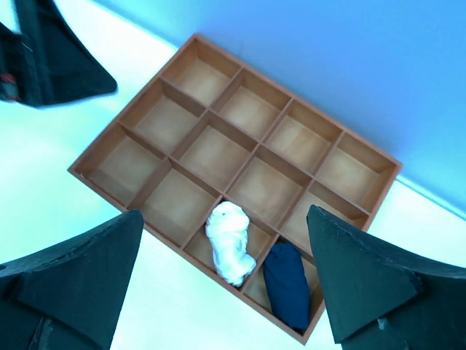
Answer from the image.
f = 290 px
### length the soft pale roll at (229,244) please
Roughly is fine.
10 cm

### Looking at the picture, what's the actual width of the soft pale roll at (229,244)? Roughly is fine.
4 cm

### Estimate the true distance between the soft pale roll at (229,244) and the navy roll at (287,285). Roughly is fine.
8 cm

